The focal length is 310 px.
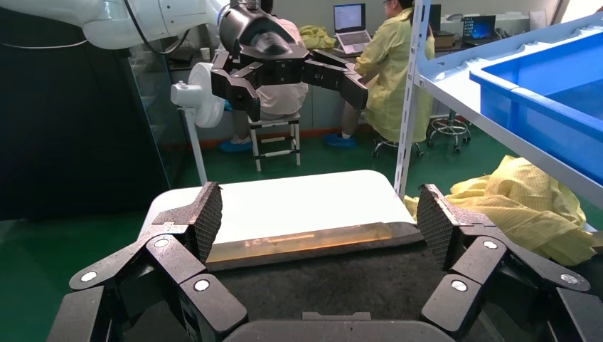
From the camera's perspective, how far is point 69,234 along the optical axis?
72.10 inches

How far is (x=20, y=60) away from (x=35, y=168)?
586 millimetres

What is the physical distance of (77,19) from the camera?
1.639 ft

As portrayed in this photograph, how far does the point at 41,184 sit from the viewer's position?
5.664 feet

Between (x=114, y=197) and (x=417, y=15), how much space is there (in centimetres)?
190.0

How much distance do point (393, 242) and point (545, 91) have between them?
0.331 meters

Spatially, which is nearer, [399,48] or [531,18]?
[399,48]

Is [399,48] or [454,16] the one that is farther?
[454,16]

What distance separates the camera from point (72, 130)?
62.34 inches

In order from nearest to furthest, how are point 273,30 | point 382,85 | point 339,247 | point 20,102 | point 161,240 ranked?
point 161,240 < point 273,30 < point 339,247 < point 20,102 < point 382,85

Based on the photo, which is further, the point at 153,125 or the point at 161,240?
the point at 153,125

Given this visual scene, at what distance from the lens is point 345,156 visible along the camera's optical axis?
2532mm

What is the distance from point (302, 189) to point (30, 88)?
1.519 meters

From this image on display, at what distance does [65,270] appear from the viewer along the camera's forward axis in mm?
1603

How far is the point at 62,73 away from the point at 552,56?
1.810 metres

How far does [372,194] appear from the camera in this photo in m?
0.749

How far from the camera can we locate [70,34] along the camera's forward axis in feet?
4.437

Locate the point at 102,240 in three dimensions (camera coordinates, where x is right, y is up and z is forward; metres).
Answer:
(-1.168, -0.381, 1.781)

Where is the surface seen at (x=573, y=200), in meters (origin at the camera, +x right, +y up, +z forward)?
(0.582, -0.056, 0.663)

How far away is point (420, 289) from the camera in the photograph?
19.29 inches

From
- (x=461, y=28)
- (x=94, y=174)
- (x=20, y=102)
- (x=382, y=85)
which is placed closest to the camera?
(x=20, y=102)

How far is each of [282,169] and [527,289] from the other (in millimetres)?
2301

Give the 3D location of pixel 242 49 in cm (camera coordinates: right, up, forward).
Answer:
(-6.4, 12.9, 32.0)
